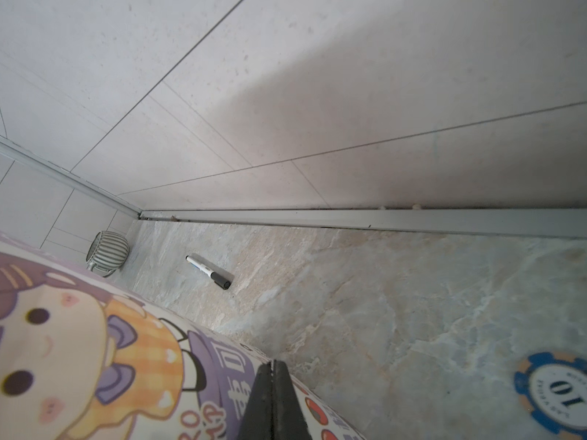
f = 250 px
Report the depth value at the spot at pixel (x=343, y=65). Answer in a sentence.
=> Along the camera's viewing axis, the spot at pixel (x=343, y=65) is 15.8 cm out.
Taking 40 cm as the threshold, is the spot at pixel (x=57, y=157) beyond it from the camera? Reply YES or NO.
=> YES
Which is closer to where the photo was taken from, the spot at pixel (x=372, y=26) or the spot at pixel (x=466, y=388)? Answer in a sentence.
=> Of the spot at pixel (x=372, y=26) and the spot at pixel (x=466, y=388), the camera is closer to the spot at pixel (x=372, y=26).
Say the depth of the spot at pixel (x=424, y=279). Answer in a sentence.
=> The spot at pixel (x=424, y=279) is at a depth of 20.6 cm.
